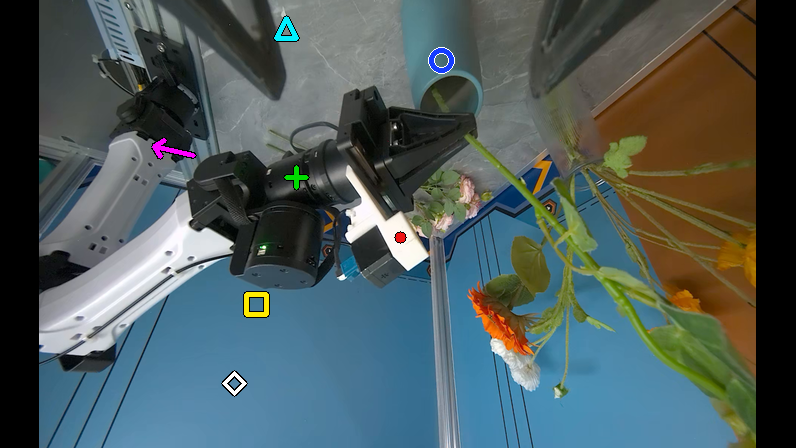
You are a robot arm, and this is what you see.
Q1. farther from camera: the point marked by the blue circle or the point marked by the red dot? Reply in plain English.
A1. The point marked by the blue circle, I'd say.

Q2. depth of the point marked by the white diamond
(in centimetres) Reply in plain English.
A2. Around 58.1 centimetres.

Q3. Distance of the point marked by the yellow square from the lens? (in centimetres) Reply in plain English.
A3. 66.8 centimetres.

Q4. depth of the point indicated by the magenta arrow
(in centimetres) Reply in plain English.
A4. Its depth is about 39.2 centimetres.

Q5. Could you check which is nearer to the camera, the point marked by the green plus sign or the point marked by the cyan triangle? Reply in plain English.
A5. That would be the point marked by the green plus sign.

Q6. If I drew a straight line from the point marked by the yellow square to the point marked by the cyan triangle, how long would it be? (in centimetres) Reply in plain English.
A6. My estimate is 59.3 centimetres.

